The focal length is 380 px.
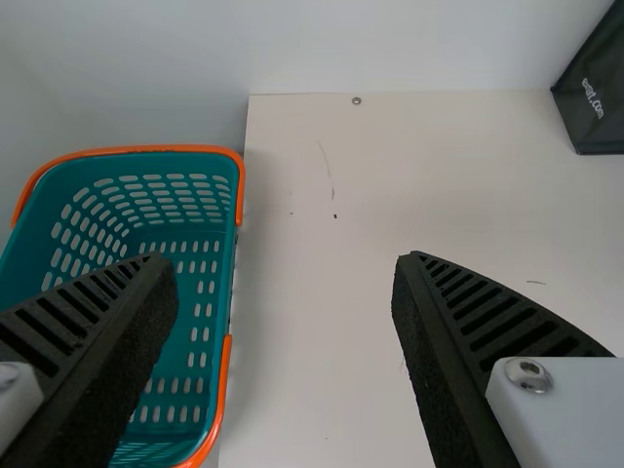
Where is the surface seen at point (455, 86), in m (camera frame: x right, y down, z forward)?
(0.227, -0.224, 0.598)

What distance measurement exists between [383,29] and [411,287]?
1.650 ft

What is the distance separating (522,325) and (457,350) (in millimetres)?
16

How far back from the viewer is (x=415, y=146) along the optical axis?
55.3 centimetres

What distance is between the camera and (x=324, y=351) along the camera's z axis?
1.393 ft

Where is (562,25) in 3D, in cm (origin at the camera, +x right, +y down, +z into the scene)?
(33.8, -27.3, 50.8)

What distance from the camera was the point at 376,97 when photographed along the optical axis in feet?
1.964

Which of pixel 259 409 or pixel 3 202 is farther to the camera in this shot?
pixel 3 202

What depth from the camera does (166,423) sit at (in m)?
0.456

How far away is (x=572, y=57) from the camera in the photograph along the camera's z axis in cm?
55.1

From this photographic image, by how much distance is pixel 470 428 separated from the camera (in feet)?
0.215

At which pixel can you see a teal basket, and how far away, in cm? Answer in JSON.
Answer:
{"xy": [185, 257], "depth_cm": 57.0}

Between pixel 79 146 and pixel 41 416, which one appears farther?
pixel 79 146

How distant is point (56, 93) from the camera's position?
59.4 centimetres

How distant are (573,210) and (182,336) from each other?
548mm

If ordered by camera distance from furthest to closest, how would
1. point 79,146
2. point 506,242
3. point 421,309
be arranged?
1. point 79,146
2. point 506,242
3. point 421,309

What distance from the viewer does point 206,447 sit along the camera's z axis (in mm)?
307

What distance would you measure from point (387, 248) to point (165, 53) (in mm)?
415
